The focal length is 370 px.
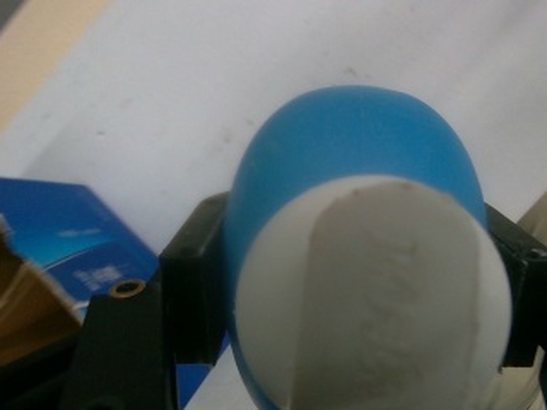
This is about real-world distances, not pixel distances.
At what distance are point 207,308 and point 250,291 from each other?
0.017 meters

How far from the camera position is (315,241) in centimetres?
6.1

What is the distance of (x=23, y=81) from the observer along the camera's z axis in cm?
45.6

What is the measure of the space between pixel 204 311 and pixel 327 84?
0.364 meters

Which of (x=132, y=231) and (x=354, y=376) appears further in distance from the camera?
(x=132, y=231)

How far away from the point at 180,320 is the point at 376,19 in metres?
0.406

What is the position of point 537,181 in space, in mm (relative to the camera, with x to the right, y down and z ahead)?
(281, -25, 370)

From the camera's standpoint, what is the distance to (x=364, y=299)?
0.059 m

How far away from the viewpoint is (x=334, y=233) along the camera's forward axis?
2.38 inches

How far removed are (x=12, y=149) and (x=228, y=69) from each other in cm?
27.2

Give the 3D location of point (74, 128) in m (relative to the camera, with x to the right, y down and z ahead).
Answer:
(-0.229, -0.088, 0.447)

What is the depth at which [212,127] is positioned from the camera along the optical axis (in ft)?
1.383

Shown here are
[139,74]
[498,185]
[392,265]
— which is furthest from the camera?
[139,74]

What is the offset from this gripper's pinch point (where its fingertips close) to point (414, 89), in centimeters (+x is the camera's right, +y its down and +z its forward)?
(13.3, -13.2, 27.4)

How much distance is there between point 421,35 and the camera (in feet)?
1.260

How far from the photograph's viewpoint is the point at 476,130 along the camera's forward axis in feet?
1.240

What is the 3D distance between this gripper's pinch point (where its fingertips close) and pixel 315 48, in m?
0.341

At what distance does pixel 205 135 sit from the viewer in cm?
42.3

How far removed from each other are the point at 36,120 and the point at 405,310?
0.507 metres

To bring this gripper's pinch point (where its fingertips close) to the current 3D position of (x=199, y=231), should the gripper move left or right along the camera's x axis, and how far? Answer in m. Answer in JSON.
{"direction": "left", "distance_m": 0.036}

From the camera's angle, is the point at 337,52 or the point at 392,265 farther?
the point at 337,52

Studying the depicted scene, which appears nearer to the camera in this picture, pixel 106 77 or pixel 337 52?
pixel 337 52

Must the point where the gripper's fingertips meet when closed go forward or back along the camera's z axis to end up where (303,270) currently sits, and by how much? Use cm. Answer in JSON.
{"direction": "back", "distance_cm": 5.1}

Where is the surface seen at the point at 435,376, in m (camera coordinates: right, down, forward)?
(0.027, 0.028, 0.059)

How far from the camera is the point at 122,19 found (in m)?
0.434

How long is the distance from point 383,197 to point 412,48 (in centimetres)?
38.8

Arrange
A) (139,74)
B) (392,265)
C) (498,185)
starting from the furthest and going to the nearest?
(139,74) > (498,185) > (392,265)
